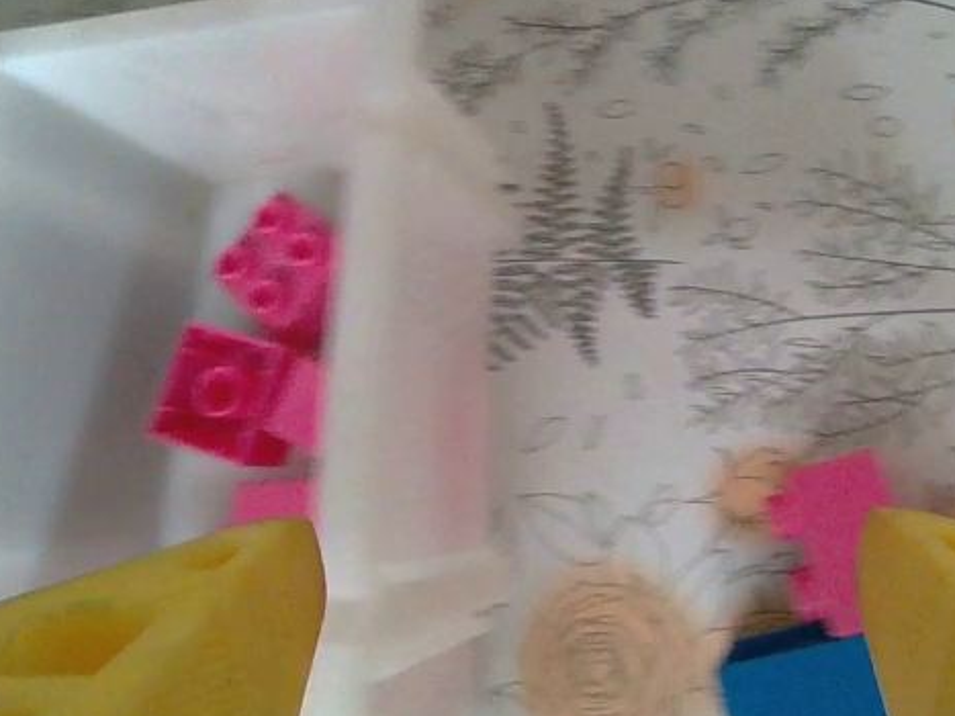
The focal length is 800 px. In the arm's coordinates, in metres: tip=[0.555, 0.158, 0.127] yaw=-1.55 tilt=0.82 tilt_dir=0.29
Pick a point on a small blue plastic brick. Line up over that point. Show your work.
Small blue plastic brick: at (798, 692)
Where the gripper would land: (710, 543)
Error right in the image ≈ 0.018 m
Error up in the image ≈ -0.026 m
Image right, in the arm's axes = (cos(yaw), sin(yaw)) = (cos(-1.55), sin(-1.55)) = (0.021, -1.000)
Image up, in the arm's axes = (-sin(yaw), cos(yaw)) = (1.000, 0.021)
Move = error right × image right + error up × image up = 0.018 × (0.021, -1.000) + (-0.026) × (1.000, 0.021) = (-0.026, -0.019) m
Target = tip + move = (0.555, 0.158) + (-0.026, -0.019) = (0.529, 0.139) m
Length of the move = √((-0.026)² + (-0.019)²) = 0.032 m
Lined up before the move (within 0.02 m)? 0.032 ≥ 0.02, so no
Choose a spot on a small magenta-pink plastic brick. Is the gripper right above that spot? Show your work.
Small magenta-pink plastic brick: at (831, 532)
Where the gripper would land: (710, 543)
Error right in the image ≈ 0.027 m
Error up in the image ≈ 0.002 m
Image right, in the arm's axes = (cos(yaw), sin(yaw)) = (cos(-1.55), sin(-1.55)) = (0.021, -1.000)
Image up, in the arm's axes = (-sin(yaw), cos(yaw)) = (1.000, 0.021)
Move = error right × image right + error up × image up = 0.027 × (0.021, -1.000) + 0.002 × (1.000, 0.021) = (0.003, -0.027) m
Target = tip + move = (0.555, 0.158) + (0.003, -0.027) = (0.558, 0.131) m
Length of the move = √(0.003² + (-0.027)²) = 0.027 m
Lined up (within 0.02 m)? 0.027 ≥ 0.02, so no
